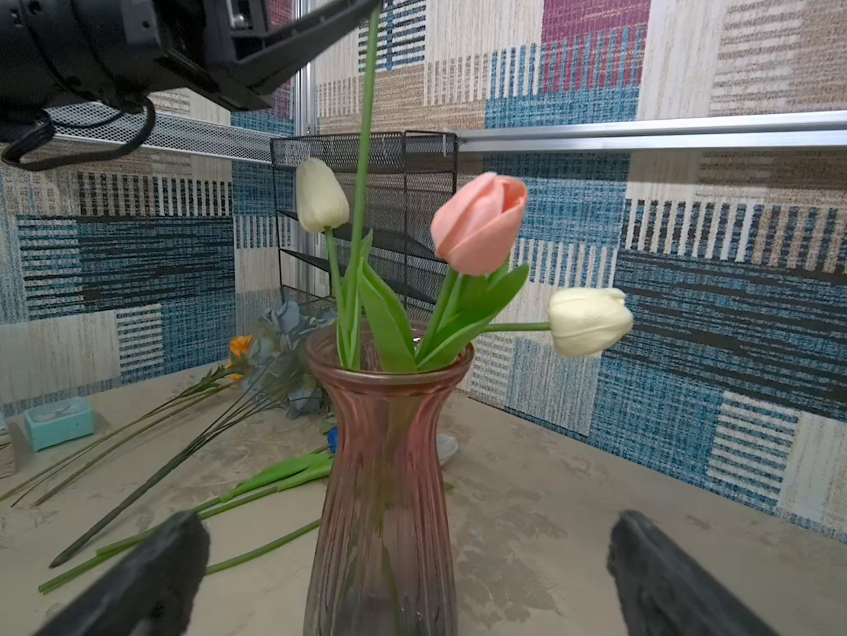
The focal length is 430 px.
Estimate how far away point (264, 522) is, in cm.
41.4
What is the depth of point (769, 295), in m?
0.478
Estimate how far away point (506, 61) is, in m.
0.623
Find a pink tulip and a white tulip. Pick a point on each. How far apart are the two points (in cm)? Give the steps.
Pink tulip: pixel (475, 227), depth ≈ 16.7 cm
White tulip: pixel (589, 313), depth ≈ 22.1 cm
Offset in the image plane ≈ 7.6 cm
Depth offset = 22.1 - 16.7 = 5.4 cm
Distance = √(offset in the image plane² + depth offset²) = √(7.6² + 5.4²) = 9.3 cm
